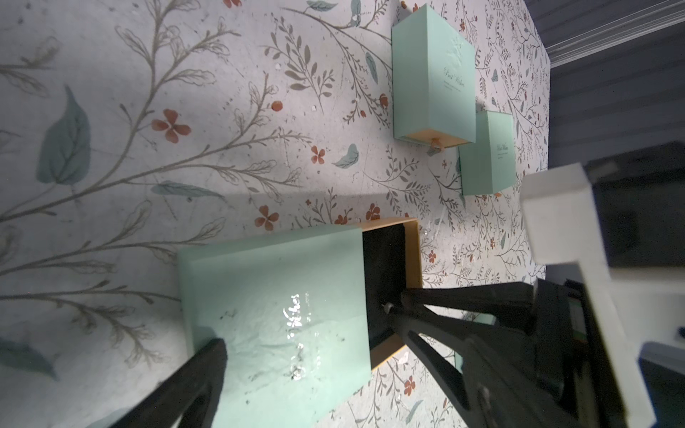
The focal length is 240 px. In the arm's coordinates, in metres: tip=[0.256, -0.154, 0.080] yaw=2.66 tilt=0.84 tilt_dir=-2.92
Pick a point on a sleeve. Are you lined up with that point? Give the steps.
Sleeve: pixel (274, 311)
Where the gripper would land if it went straight down: (307, 328)
Gap right in the picture ≈ -0.016 m
Gap up in the picture ≈ 0.011 m
Picture right, in the arm's axes = (cos(yaw), sin(yaw)) = (cos(2.66), sin(2.66)) = (-0.886, 0.463)
Picture up, in the arm's axes = (-sin(yaw), cos(yaw)) = (-0.463, -0.886)
Move = gap right · picture right + gap up · picture up = -0.016 · (-0.886, 0.463) + 0.011 · (-0.463, -0.886) = (0.009, -0.017) m
Target = tip + move = (0.256, -0.154) + (0.009, -0.017) = (0.265, -0.171) m
Length of the move = √(0.009² + (-0.017)²) = 0.019 m
Lined up (within 0.02 m)? 0.019 < 0.02, so yes
